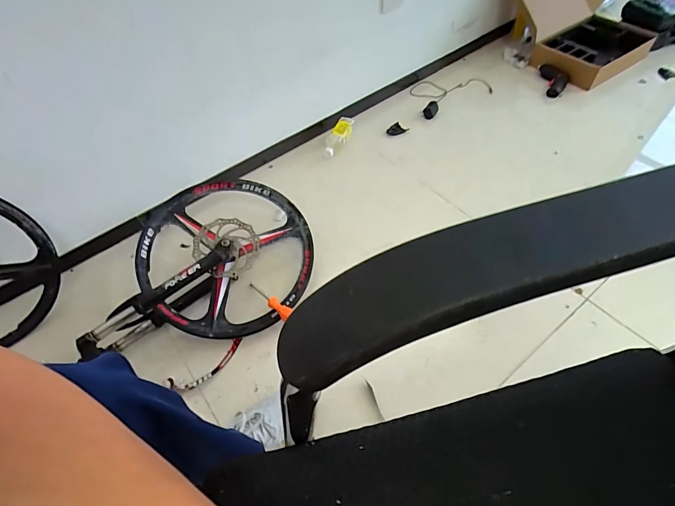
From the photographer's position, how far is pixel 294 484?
29.6cm

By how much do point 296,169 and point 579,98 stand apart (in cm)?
106.9

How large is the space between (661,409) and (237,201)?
3.375 feet

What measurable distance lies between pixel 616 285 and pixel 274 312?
2.571 feet

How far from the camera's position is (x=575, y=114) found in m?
1.388

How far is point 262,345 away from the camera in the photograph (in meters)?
0.857

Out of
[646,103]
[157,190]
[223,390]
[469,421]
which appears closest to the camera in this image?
[469,421]

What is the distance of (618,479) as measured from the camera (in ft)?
0.954

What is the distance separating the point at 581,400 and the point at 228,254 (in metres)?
0.725

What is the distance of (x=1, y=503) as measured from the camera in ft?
0.707

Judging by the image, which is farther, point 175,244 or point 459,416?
point 175,244

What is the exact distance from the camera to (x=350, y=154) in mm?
1258

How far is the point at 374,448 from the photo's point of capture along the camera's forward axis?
0.314m

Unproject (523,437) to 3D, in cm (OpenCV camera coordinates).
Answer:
(15.2, 15.0, 31.0)

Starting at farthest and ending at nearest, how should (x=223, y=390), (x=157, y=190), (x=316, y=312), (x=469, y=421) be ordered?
(x=157, y=190) → (x=223, y=390) → (x=469, y=421) → (x=316, y=312)

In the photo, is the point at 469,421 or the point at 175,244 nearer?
the point at 469,421

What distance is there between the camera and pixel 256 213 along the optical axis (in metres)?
1.118

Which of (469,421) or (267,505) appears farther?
(469,421)

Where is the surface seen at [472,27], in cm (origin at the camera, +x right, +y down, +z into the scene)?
(55.2, -92.9, 156.1)

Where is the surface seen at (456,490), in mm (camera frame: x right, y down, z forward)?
(91, 182, 291)

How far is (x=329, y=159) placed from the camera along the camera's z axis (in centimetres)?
124.2

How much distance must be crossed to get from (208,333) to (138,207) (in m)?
0.443

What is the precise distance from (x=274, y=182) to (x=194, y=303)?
0.511 meters
